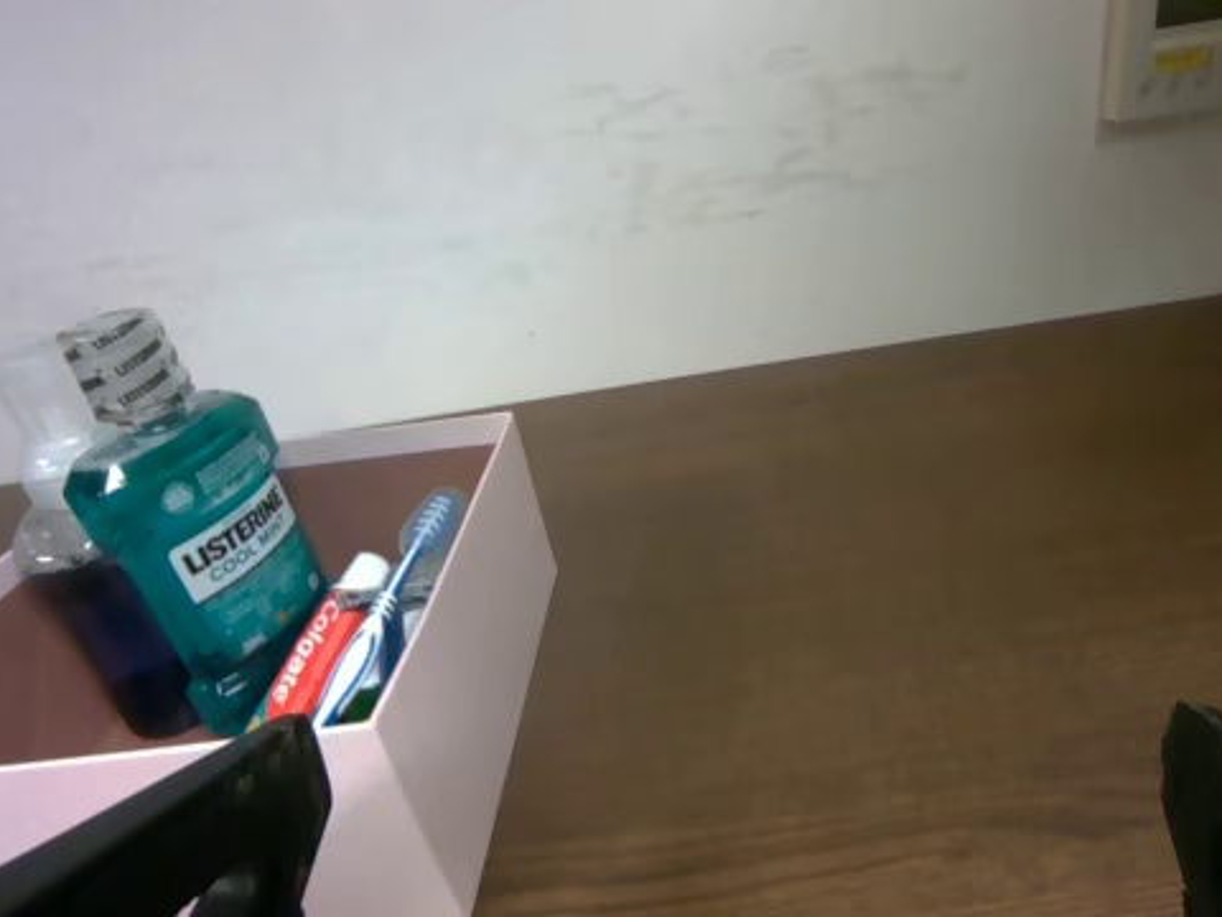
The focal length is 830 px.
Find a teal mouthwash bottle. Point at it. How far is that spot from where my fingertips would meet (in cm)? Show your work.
Where the fingertips would meet: pixel (718, 760), depth ~ 9.5 cm
Teal mouthwash bottle: pixel (176, 497), depth ~ 30.1 cm
Forward = object depth - fingertip depth = 30.1 - 9.5 = 20.6 cm
Right of the fingertips ~ -19.9 cm
Down from the fingertips ~ -2.0 cm
Straight-line distance = sqrt(forward**2 + right**2 + down**2) = sqrt(20.6**2 + (-19.9)**2 + (-2.0)**2) = 28.7 cm
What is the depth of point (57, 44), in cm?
50.0
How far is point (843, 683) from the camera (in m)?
0.34
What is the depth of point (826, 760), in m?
0.30
